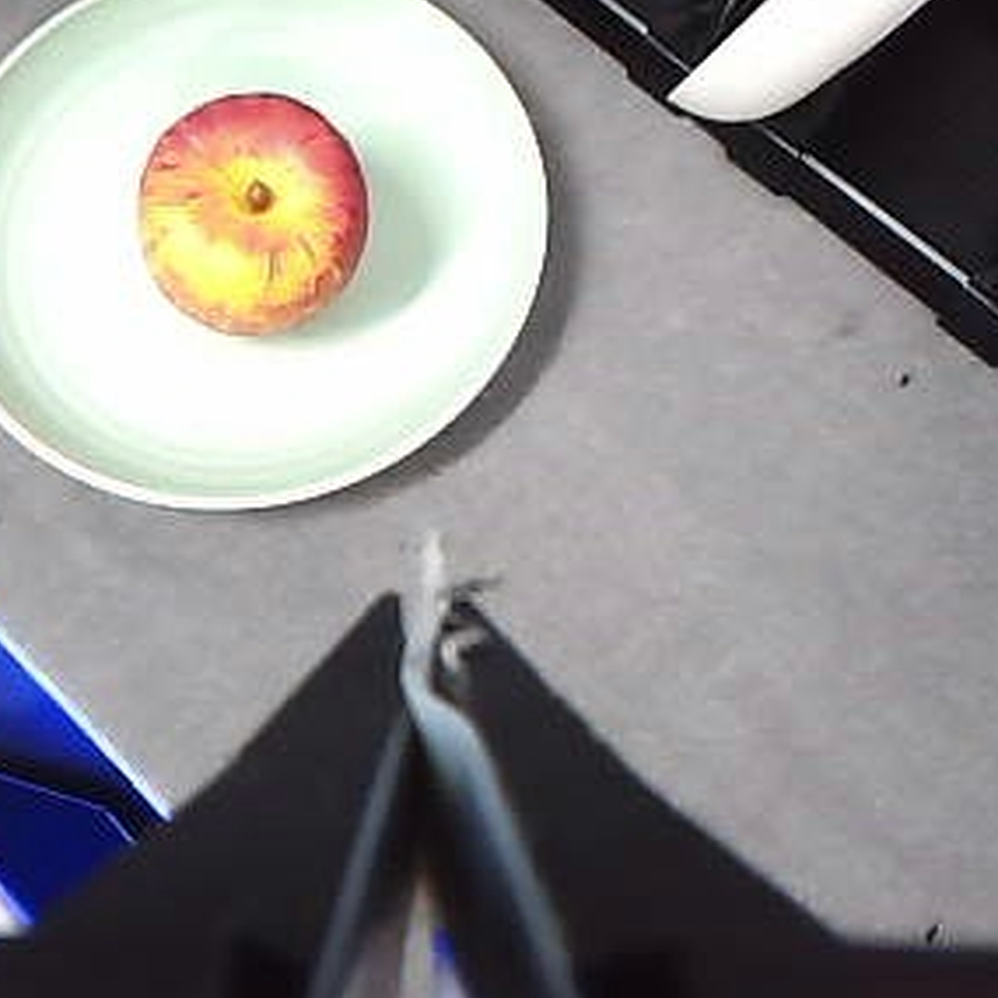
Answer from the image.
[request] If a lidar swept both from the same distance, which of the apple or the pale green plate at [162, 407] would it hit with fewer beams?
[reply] The apple.
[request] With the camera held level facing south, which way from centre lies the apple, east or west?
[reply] East.
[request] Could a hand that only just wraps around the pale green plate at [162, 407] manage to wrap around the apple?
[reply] Yes.
